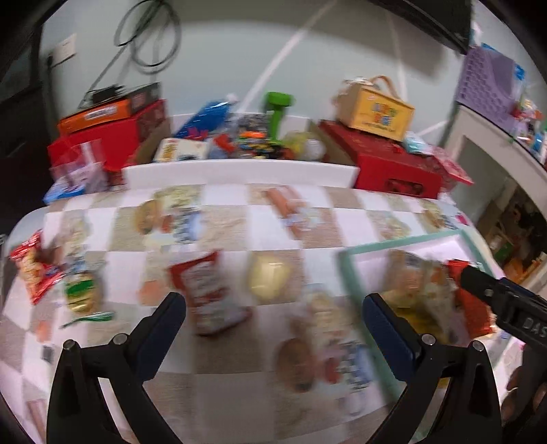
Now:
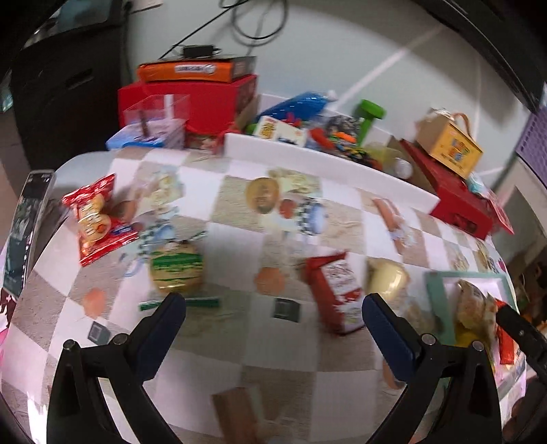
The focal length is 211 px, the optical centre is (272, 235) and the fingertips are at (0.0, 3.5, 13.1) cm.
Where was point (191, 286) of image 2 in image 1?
[90, 305]
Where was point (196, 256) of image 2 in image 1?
[90, 281]
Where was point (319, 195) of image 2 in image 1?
[199, 203]
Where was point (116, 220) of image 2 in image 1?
[47, 265]
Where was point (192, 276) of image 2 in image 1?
[88, 297]
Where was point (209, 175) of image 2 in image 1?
[108, 210]
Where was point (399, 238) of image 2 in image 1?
[294, 223]
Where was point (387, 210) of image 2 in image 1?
[281, 197]
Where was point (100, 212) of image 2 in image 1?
[35, 261]
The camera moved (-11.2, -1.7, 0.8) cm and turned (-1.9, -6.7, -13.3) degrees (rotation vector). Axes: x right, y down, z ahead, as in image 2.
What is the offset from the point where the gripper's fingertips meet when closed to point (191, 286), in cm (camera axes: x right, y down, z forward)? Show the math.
In image 1: (90, 305)
Lens distortion: too large to triangulate
Estimated depth ~ 15.7 cm
Right of the camera ~ -6.5 cm
Down from the camera ~ 4.1 cm
Offset = (right, down, depth) - fingertips = (-6.5, 4.1, 15.7) - (0.0, 3.5, 13.1) = (-6.5, 0.6, 2.6) cm
If I closed now, would that point be between the fingertips? no
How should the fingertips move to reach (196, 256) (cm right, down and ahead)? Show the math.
In image 1: (90, 281)
Lens distortion: too large to triangulate
Estimated depth ~ 17.1 cm
Right of the camera ~ -6.5 cm
Down from the camera ~ 1.8 cm
Offset = (right, down, depth) - fingertips = (-6.5, 1.8, 17.1) - (0.0, 3.5, 13.1) = (-6.5, -1.7, 4.0) cm
If I closed now, would that point be between the fingertips? no
